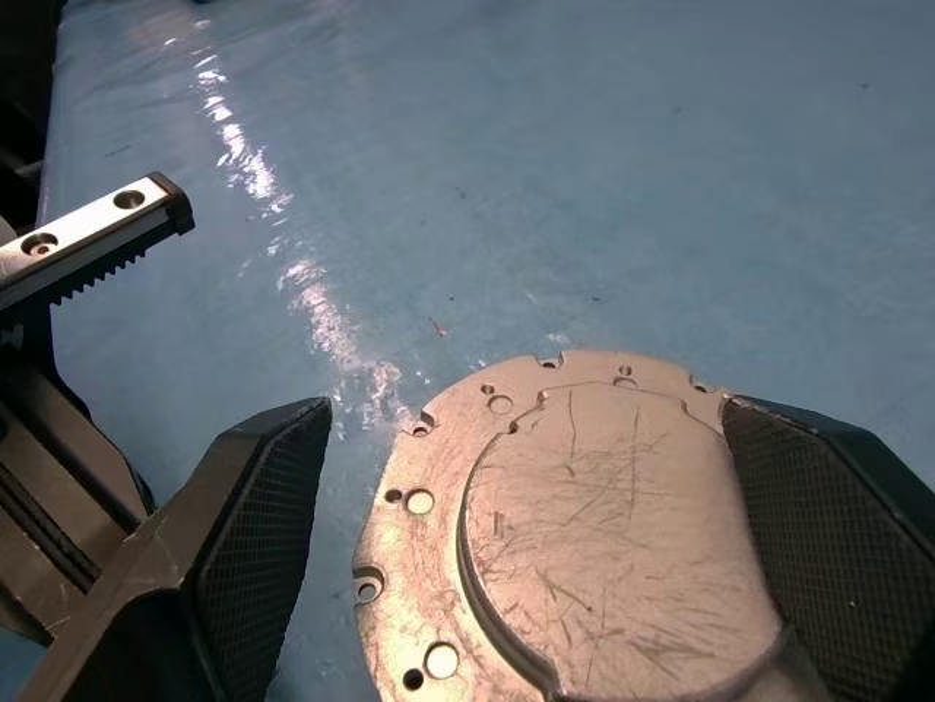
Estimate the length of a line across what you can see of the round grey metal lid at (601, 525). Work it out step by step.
Real span ≈ 6.3 cm
Edges: (365, 525), (745, 525)
Span in the image = 745 - 365 = 380 px
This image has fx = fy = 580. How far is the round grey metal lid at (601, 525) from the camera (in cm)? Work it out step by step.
Depth = focal length · real span / span in the image = 580 · 6.3 / 380 = 9.6 cm
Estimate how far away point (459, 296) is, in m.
0.24
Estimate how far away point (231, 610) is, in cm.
6.5
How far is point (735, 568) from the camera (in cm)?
8.8
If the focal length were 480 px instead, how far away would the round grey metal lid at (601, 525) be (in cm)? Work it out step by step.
Depth = focal length · real span / span in the image = 480 · 6.3 / 380 = 8.0 cm
